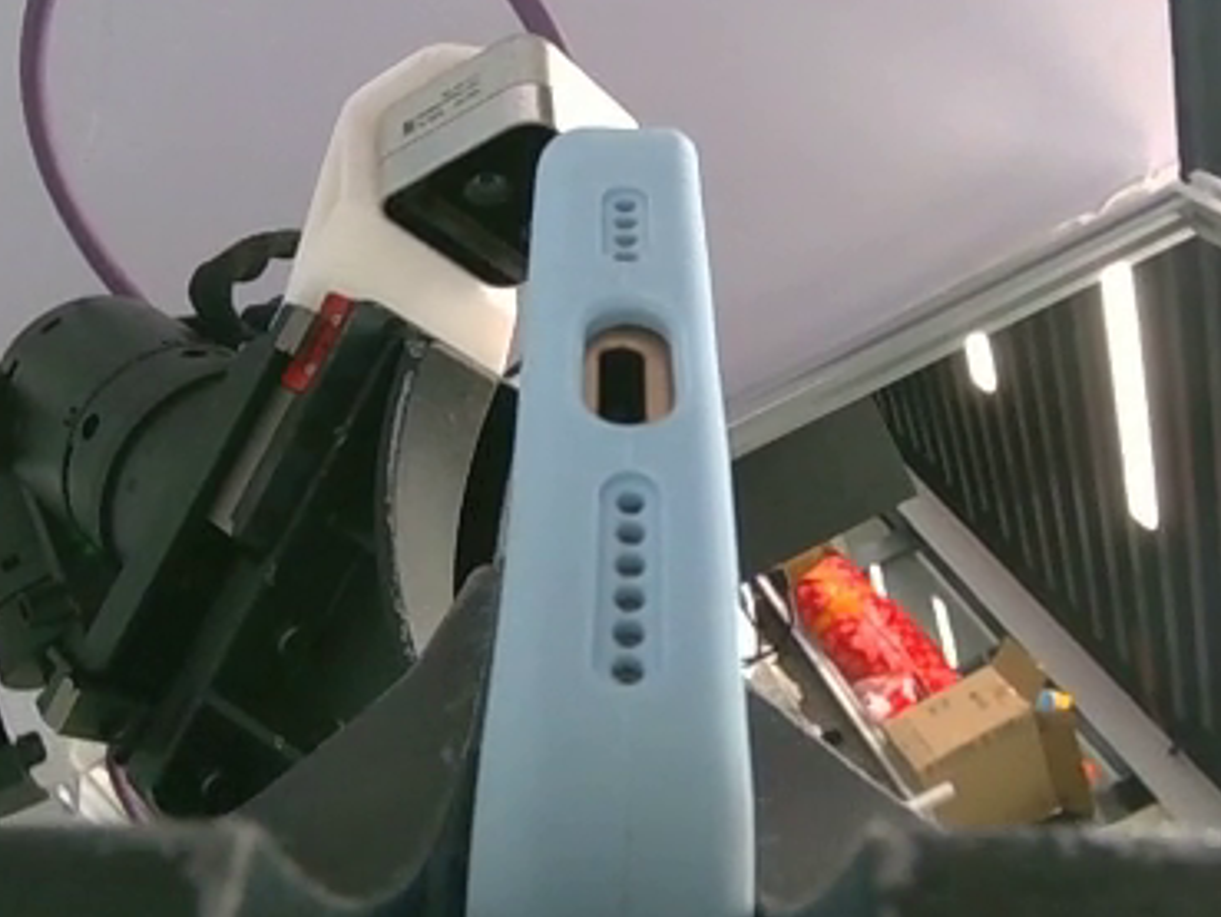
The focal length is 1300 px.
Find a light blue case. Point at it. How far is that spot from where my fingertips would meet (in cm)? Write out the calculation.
Where the fingertips would meet: pixel (581, 591), depth ≈ 14.9 cm
Light blue case: pixel (610, 859), depth ≈ 6.3 cm
Forward = object depth - fingertip depth = 6.3 - 14.9 = -8.6 cm
Right of the fingertips ≈ 0.3 cm
Down from the fingertips ≈ 0.3 cm
Total distance = √(forward² + right² + down²) = √((-8.6)² + 0.3² + 0.3²) = 8.6 cm
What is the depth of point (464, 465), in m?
0.258
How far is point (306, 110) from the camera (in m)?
0.764
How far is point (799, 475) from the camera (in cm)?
109.4
